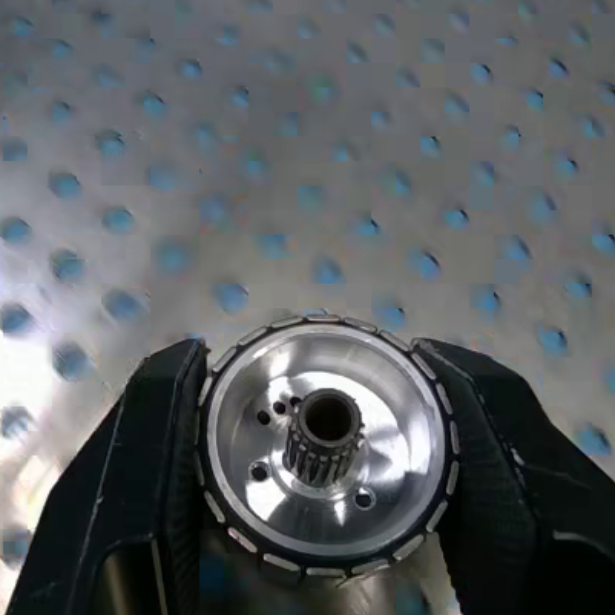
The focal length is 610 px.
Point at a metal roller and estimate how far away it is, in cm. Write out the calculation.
Pixel: (324, 454)
Opposite edges: (327, 316), (327, 575)
Span in the image = 575 − 316 = 259 px
Real span ≈ 3.6 cm
Depth = focal length × real span ÷ span in the image = 610 × 3.6 ÷ 259 = 8.5 cm
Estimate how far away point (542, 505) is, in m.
0.06
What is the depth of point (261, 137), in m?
0.14
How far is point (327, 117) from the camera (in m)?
0.15
